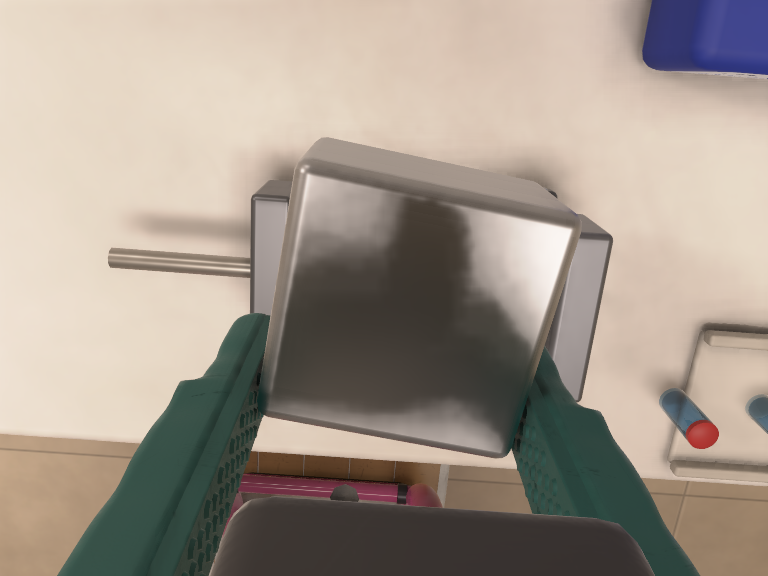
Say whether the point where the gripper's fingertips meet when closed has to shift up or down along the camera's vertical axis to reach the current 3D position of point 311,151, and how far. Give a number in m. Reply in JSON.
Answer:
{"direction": "up", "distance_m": 0.043}

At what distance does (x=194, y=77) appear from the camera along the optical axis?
437 millimetres

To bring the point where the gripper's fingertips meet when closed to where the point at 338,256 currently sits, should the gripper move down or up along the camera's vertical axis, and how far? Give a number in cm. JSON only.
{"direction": "up", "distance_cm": 2.3}

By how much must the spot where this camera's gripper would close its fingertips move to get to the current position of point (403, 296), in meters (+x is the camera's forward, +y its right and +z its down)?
(-0.046, 0.003, -0.015)

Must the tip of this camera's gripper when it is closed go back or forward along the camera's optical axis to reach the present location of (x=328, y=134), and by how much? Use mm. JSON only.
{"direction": "forward", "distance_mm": 282}

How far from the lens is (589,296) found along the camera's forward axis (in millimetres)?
368

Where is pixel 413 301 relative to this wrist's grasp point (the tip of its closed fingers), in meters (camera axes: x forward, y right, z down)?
(-0.045, 0.005, -0.014)

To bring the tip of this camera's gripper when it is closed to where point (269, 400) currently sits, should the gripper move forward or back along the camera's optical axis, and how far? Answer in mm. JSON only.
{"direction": "back", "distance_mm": 38}

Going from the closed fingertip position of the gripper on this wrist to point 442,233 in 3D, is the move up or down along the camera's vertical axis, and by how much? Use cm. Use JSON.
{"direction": "up", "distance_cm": 2.7}

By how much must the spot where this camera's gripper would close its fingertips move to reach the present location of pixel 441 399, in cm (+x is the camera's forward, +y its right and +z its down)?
(-3.8, 1.1, 0.6)

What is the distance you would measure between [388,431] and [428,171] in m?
0.054

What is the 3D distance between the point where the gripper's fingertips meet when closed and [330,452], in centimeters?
39.0

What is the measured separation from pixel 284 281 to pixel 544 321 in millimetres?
51

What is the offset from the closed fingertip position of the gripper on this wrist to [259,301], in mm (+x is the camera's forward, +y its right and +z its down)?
(242, -81, -8)

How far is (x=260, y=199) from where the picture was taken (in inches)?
15.28

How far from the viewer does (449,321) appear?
12.4 centimetres

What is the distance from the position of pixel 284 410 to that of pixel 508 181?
2.71 inches

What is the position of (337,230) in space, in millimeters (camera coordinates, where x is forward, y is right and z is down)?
(118, -9, -11)

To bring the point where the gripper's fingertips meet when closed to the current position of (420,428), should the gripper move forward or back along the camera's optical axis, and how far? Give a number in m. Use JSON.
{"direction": "back", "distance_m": 0.036}

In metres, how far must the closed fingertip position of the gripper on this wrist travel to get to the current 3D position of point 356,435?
0.377
